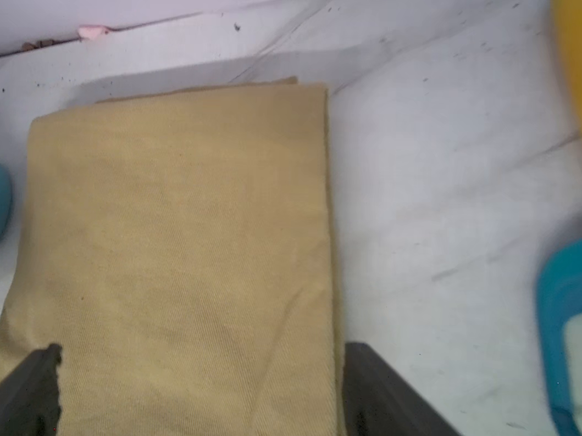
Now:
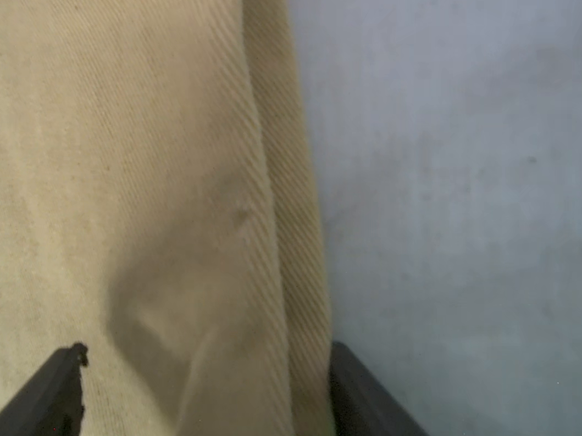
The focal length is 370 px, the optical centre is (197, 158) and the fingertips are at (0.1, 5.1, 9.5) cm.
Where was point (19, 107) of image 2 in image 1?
[188, 183]
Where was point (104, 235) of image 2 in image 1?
[241, 252]
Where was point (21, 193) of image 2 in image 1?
[179, 227]
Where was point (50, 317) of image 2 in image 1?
[191, 295]
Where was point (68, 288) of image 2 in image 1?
[210, 279]
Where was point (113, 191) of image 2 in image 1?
[249, 232]
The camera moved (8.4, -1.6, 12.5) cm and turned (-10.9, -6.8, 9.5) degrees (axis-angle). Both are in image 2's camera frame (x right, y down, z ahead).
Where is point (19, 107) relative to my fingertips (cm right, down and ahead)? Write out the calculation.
In image 1: (188, 183)
Lens distortion: small
With the camera's turn undone = (188, 183) rotated by (10.9, 6.8, -9.5) degrees = (230, 110)
Disparity in x = 230 − 19 = 211 px
Pixels from centre = 230 − 197 = 33 px
Depth = (focal length × move right − pixels from centre × move ahead) / disparity = (370 × 8.4 − 33 × 12.5) / 211 = (3108 − 412.5) / 211 = 2695.5 / 211 = 12.8 cm
Right of the camera ≈ -6.2 cm
Down from the camera ≈ -1.6 cm
From the fingertips = (right, down, depth) − fingertips = (-6.2, -1.6, 12.8) − (0.1, 5.1, 9.5) = (-6.3, -6.7, 3.3) cm
Is that point where the fingertips would close? no
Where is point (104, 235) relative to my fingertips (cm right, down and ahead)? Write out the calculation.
In image 1: (241, 252)
Lens distortion: small
With the camera's turn undone = (241, 252) rotated by (10.9, 6.8, -9.5) degrees = (294, 169)
Disparity in x = 294 − 104 = 190 px
Pixels from centre = 294 − 197 = 97 px
Depth = (focal length × move right − pixels from centre × move ahead) / disparity = (370 × 8.4 − 97 × 12.5) / 190 = (3108 − 1212.5) / 190 = 1895.5 / 190 = 10.0 cm
Right of the camera ≈ -2.5 cm
Down from the camera ≈ 1.9 cm
From the fingertips = (right, down, depth) − fingertips = (-2.5, 1.9, 10.0) − (0.1, 5.1, 9.5) = (-2.6, -3.2, 0.5) cm
Is that point where the fingertips would close? no
